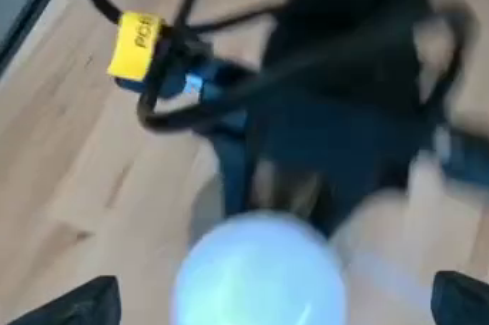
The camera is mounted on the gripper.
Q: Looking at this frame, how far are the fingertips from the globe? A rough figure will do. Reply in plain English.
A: Looks like 3 cm.
